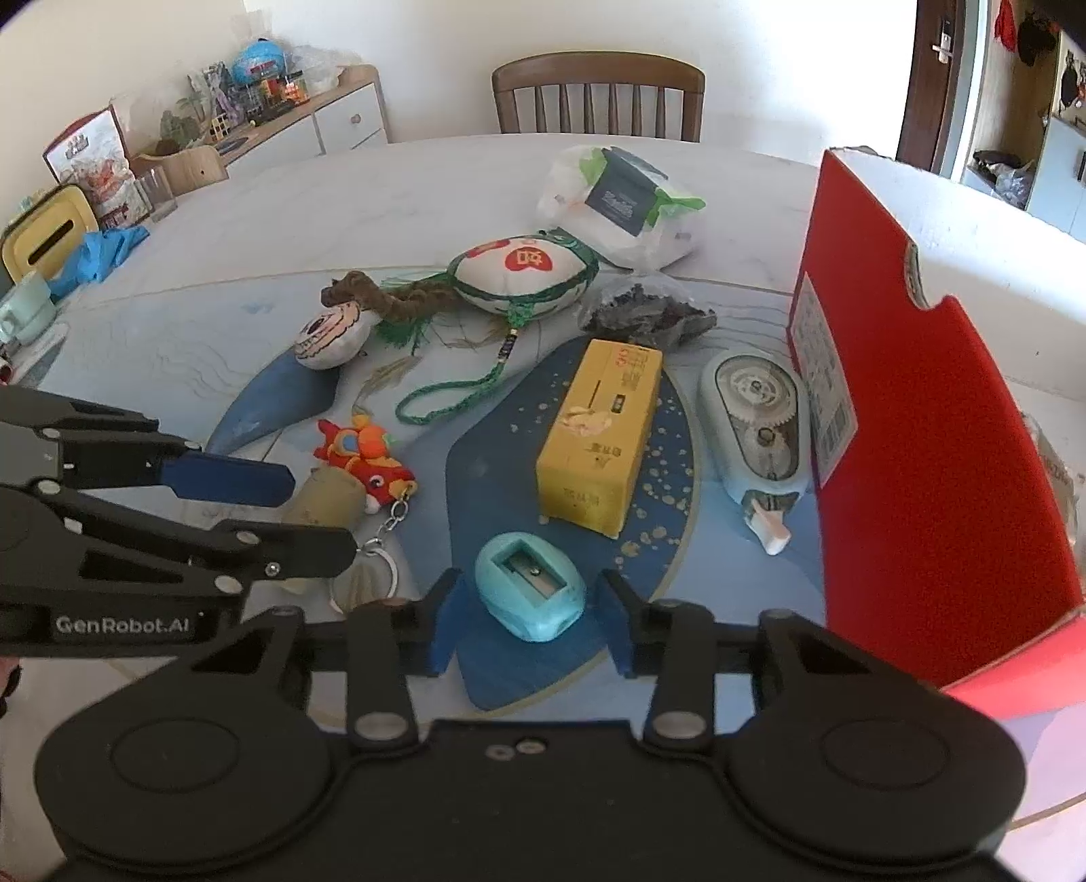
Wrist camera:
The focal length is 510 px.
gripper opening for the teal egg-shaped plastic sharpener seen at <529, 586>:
1.5 inches
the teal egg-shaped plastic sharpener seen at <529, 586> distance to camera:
6.1 inches
